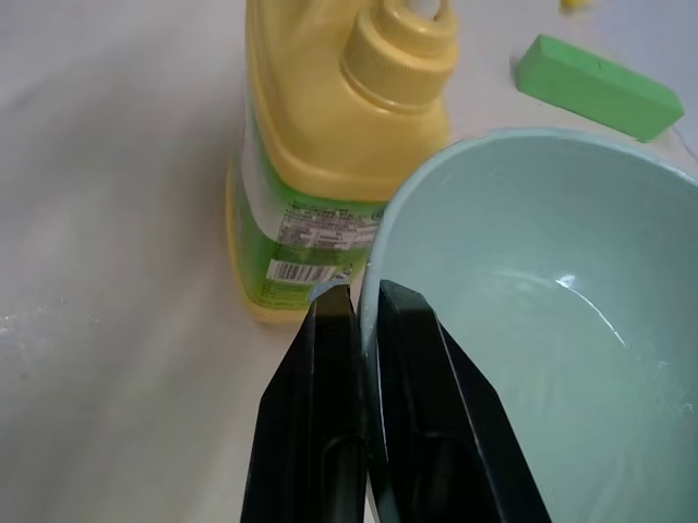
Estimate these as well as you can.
(1) Range to the yellow bottle seen at (328, 163)? A rough figure will do.
Solution: About 124 mm.
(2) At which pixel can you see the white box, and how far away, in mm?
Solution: Not in frame.
(3) Is there a bowl in this image?
Solution: Yes.
